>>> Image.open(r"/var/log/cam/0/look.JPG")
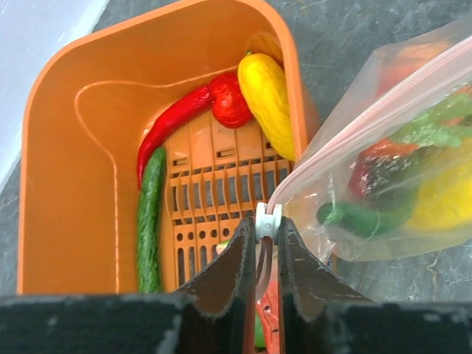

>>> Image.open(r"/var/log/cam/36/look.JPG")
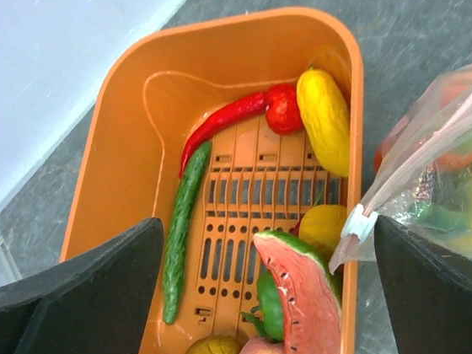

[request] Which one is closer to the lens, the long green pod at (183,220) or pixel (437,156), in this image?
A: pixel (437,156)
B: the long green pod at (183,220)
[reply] A
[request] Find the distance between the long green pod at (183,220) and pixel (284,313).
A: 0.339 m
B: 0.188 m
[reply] B
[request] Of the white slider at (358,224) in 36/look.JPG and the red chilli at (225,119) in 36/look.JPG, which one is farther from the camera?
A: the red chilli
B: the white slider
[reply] A
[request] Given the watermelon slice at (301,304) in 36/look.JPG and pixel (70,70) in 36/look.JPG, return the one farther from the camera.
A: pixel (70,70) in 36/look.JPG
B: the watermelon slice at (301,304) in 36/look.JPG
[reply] A
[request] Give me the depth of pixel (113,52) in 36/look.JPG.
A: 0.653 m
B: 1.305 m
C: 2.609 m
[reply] A
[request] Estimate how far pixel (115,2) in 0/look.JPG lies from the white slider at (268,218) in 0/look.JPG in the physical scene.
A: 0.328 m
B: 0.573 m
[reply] B
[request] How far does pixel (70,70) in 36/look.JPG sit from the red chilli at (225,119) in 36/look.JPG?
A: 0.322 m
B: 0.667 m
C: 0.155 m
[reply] A
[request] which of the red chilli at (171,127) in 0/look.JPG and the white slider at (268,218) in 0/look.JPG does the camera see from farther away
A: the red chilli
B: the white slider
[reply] A
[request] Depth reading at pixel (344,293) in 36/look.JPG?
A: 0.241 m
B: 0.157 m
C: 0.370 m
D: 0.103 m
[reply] A
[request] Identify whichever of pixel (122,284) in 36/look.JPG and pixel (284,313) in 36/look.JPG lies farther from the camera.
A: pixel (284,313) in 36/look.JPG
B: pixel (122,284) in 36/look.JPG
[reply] A
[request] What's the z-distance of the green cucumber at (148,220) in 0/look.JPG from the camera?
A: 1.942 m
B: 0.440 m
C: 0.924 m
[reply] B
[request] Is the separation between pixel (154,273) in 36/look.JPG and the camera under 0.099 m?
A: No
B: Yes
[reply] A
